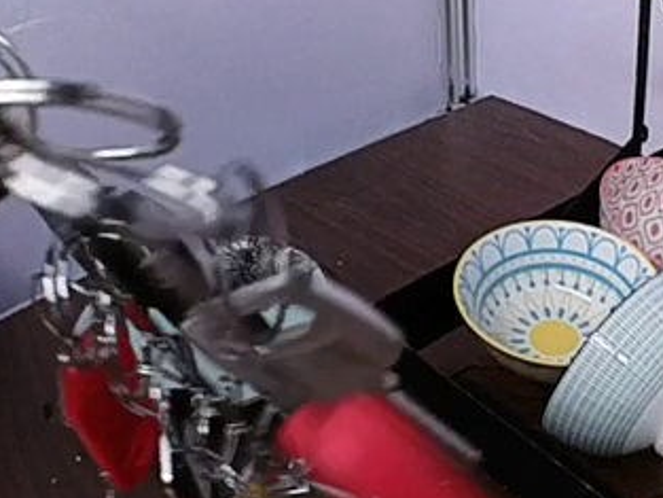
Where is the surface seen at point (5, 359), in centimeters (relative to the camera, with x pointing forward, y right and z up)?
(53.0, -26.2, -8.2)

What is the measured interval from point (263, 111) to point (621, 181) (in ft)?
1.283

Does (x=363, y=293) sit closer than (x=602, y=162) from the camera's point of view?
Yes

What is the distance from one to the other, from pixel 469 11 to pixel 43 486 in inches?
26.43

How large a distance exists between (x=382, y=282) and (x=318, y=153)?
29.1 centimetres

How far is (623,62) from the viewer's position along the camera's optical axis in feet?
2.146

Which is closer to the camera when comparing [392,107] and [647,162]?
[647,162]

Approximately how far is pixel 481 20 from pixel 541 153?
8.16 inches

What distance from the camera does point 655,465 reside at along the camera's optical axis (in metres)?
0.345

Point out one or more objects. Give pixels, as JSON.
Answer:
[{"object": "thin silvery metal keyring", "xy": [62, 121]}]

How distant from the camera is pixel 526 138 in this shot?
719 millimetres

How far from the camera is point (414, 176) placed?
2.209ft

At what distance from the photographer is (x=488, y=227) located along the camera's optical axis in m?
0.587

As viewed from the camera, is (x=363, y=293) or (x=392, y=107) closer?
(x=363, y=293)

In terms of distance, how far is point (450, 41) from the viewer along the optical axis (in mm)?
831

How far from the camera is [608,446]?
330 millimetres

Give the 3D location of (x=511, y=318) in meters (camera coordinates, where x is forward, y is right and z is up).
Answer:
(0.436, 0.112, -0.043)

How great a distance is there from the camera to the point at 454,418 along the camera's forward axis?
37.1cm
